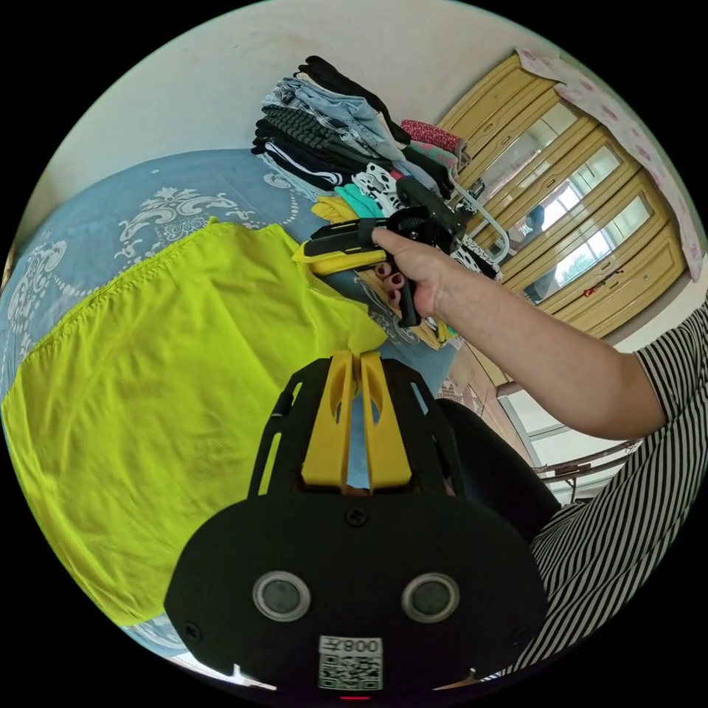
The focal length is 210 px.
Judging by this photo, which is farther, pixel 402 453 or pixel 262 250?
pixel 262 250

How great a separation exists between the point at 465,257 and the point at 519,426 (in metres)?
1.92

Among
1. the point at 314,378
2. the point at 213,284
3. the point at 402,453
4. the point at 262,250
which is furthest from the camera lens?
the point at 262,250

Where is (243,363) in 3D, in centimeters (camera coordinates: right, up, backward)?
(-14.3, -0.4, -23.4)

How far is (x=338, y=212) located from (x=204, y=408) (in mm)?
468

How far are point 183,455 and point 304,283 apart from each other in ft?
0.96

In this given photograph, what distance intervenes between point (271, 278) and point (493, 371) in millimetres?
1971

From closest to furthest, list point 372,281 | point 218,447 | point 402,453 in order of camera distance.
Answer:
point 402,453 → point 218,447 → point 372,281

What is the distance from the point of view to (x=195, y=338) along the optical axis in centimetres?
21.4

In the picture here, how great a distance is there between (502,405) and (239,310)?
209.6 centimetres

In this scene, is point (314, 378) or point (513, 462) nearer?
point (314, 378)

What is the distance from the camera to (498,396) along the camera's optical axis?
161.9 centimetres

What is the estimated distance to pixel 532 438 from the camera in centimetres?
156.0

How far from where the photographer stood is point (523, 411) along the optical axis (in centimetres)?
154.1

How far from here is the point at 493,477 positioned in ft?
0.93

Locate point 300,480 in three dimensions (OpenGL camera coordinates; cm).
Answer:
(-2.0, -4.2, -6.3)

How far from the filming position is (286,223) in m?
0.41

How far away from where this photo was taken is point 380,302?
1.393ft

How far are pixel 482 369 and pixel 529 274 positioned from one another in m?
0.93

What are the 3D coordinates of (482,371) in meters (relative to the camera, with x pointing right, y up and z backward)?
(1.132, -0.097, -1.693)

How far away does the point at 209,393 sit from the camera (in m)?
0.20

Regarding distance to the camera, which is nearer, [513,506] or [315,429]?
[315,429]

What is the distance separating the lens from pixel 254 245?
0.30 m
